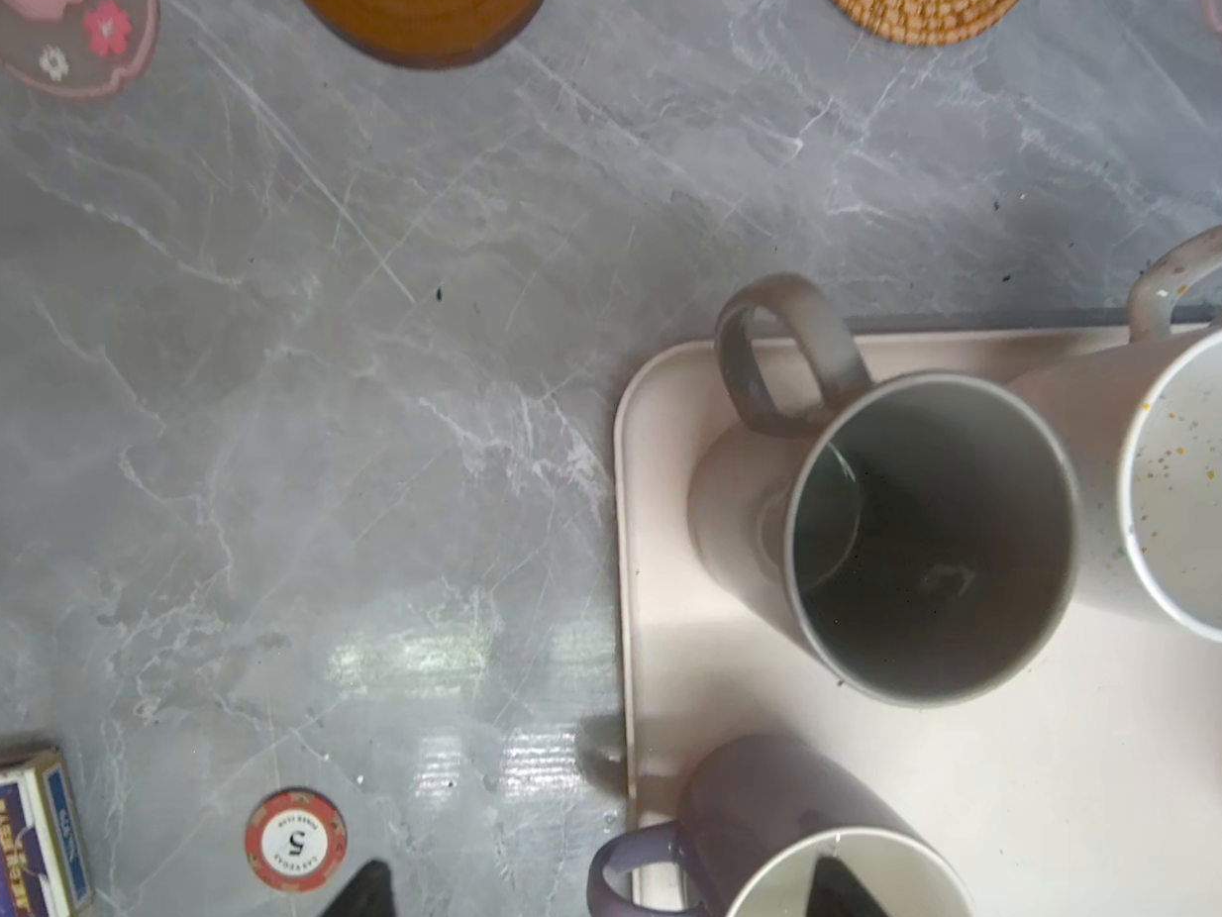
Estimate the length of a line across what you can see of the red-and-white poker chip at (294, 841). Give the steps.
Real size ≈ 4.1 cm
Edge pixels: (259, 877), (332, 804)
Size in pixels = √((332 - 259)² + (877 - 804)²) = 103 px
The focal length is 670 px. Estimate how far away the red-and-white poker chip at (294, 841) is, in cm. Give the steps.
Depth = focal length × real size / size in pixels = 670 × 4.1 / 103 = 26.7 cm
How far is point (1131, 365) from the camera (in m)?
0.203
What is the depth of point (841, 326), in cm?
17.4
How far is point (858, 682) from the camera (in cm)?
16.8
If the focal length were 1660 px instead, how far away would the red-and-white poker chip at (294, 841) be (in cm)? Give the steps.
Depth = focal length × real size / size in pixels = 1660 × 4.1 / 103 = 66.1 cm
